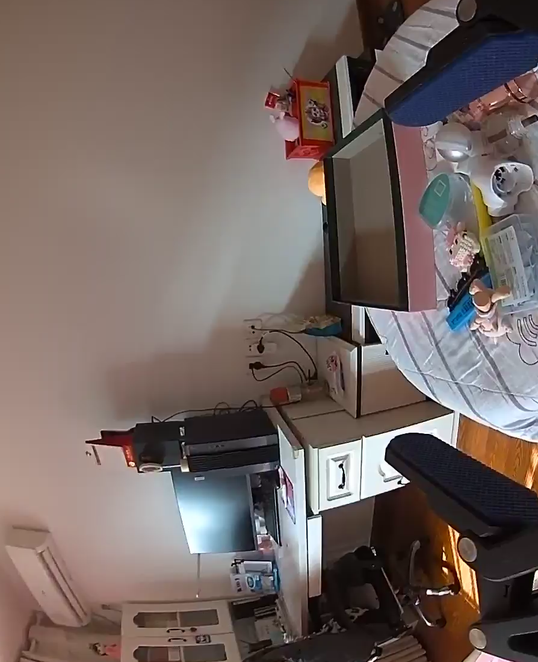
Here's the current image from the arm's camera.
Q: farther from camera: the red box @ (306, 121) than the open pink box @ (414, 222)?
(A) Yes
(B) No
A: (A) Yes
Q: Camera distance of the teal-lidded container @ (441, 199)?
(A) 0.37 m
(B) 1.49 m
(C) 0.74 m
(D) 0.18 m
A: (A) 0.37 m
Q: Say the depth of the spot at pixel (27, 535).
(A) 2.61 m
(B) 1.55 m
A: (B) 1.55 m
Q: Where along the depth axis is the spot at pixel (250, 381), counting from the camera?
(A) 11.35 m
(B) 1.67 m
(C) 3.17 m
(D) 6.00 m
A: (B) 1.67 m
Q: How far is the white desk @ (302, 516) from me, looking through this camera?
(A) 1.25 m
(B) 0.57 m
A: (A) 1.25 m
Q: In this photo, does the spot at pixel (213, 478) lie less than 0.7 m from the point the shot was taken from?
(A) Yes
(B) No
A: (B) No
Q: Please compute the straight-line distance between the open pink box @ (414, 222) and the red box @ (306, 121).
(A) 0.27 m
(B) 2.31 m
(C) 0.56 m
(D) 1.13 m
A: (D) 1.13 m
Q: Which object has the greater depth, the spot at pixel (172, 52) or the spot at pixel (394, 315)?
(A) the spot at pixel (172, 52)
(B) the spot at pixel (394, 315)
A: (A) the spot at pixel (172, 52)
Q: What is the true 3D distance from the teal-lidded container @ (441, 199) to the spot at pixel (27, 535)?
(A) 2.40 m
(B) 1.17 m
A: (A) 2.40 m
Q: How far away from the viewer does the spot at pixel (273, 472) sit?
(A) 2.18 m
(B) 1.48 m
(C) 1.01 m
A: (B) 1.48 m
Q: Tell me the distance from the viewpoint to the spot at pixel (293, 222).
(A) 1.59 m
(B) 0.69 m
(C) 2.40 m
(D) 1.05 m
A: (A) 1.59 m
